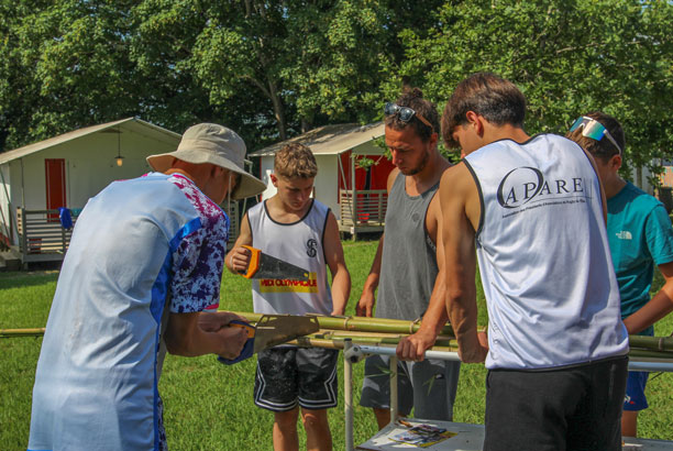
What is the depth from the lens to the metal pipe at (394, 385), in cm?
343.8
